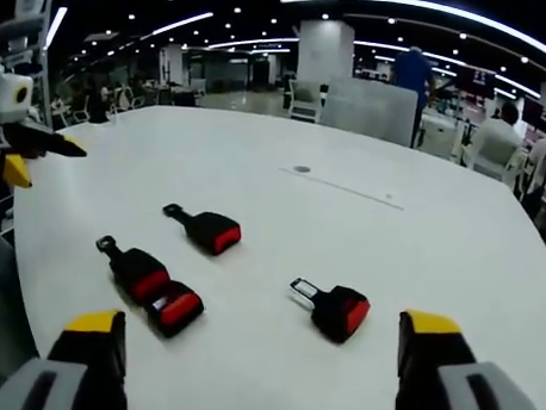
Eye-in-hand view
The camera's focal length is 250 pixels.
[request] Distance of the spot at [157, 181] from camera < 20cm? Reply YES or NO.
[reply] NO
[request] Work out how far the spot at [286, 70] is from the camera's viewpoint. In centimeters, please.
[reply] 577.8cm
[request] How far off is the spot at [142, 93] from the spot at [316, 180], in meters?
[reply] 5.920m
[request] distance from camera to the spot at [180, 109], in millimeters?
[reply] 1475mm
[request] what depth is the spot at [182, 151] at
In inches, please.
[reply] 26.8in
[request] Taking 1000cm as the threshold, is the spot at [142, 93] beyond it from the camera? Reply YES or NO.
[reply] NO
